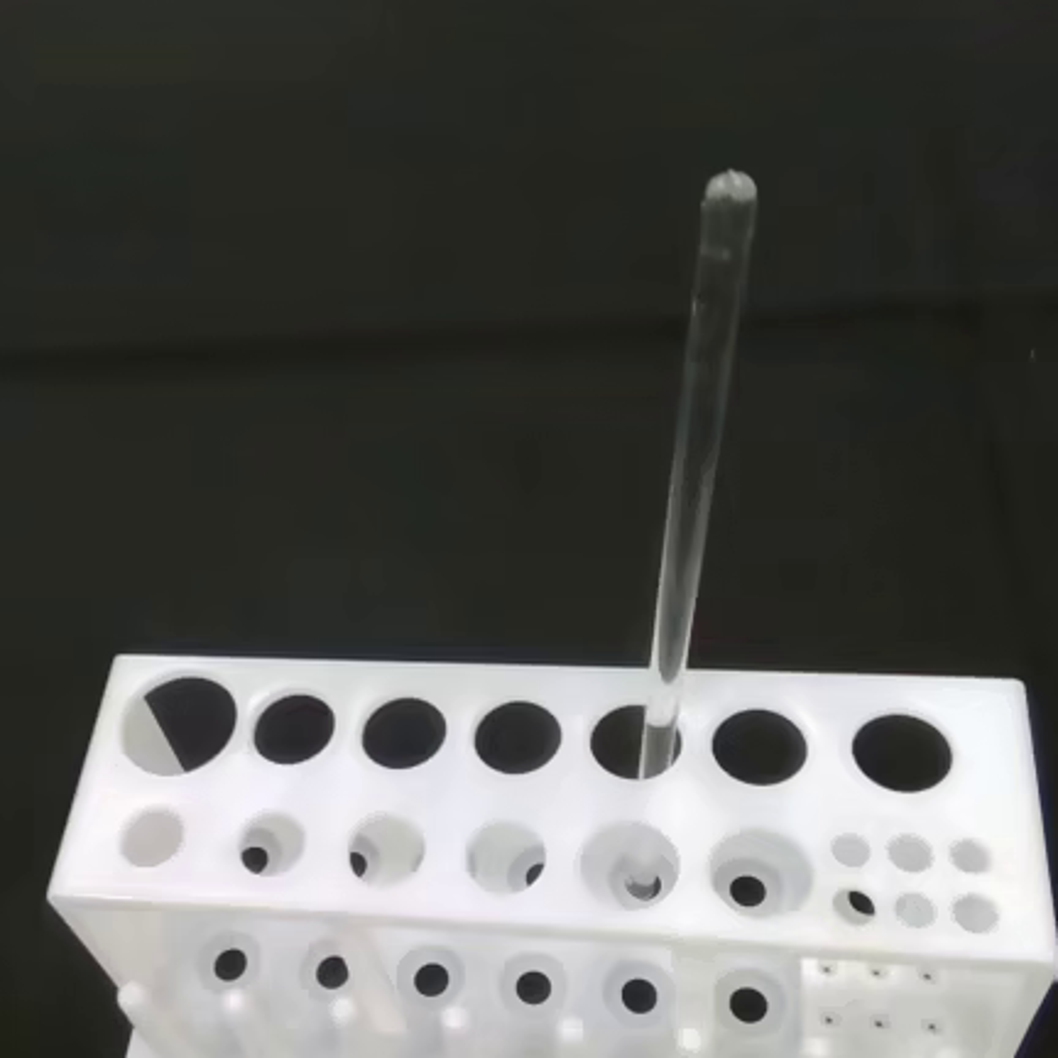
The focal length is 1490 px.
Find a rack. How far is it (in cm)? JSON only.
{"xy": [571, 902], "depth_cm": 33.7}
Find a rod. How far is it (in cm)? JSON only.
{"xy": [689, 464], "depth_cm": 28.7}
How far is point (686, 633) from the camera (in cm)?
32.8
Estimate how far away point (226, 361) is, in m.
0.591
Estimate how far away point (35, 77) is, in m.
0.734
